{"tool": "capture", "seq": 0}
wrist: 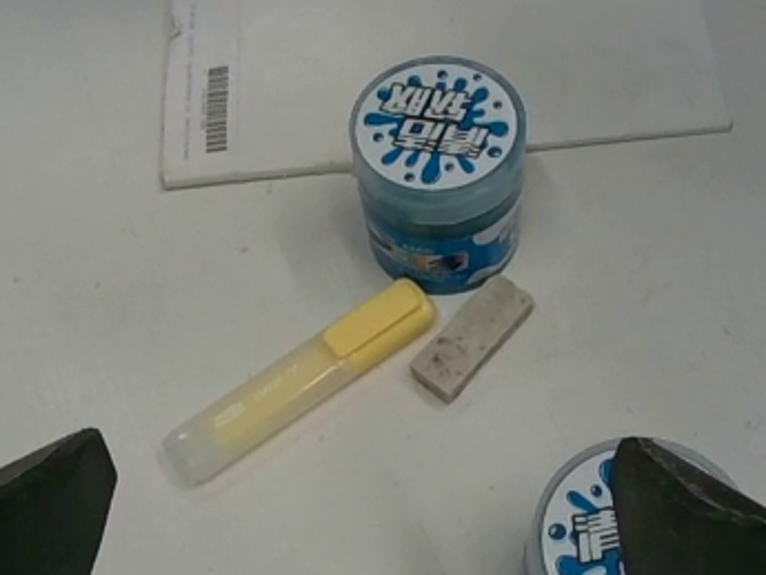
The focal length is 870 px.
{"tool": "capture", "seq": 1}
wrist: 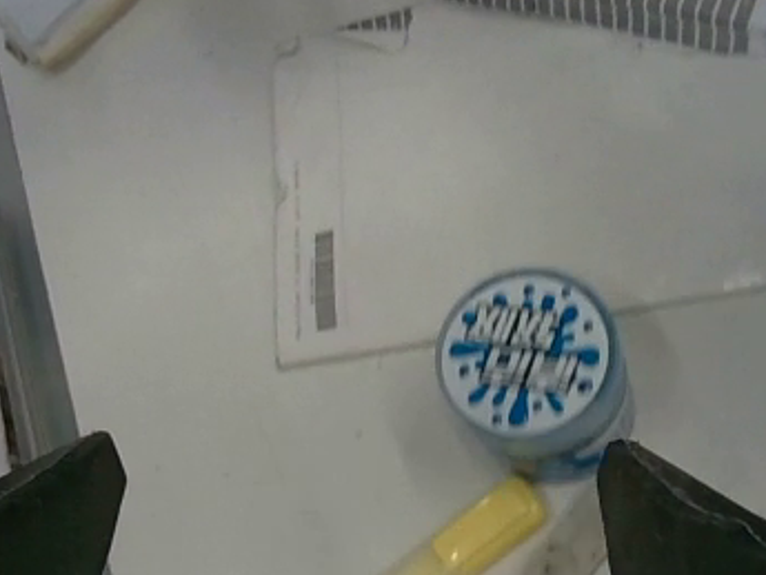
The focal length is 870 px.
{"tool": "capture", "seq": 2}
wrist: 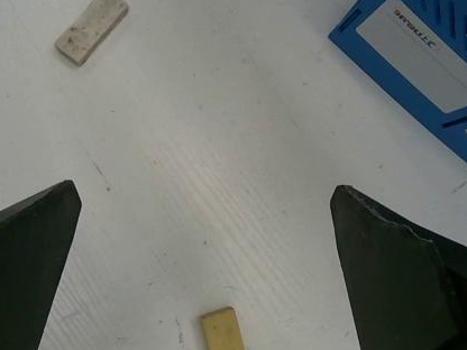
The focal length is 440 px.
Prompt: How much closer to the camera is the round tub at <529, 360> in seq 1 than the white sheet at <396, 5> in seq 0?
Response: 0.126 m

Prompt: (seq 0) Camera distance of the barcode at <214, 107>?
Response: about 0.410 m

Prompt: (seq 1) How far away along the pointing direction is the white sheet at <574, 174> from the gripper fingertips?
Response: about 0.230 m

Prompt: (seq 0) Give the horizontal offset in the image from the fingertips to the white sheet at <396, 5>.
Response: right by 0.004 m

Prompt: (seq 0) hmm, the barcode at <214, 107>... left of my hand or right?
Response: left

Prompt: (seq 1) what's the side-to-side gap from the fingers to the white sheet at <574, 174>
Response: right by 0.085 m

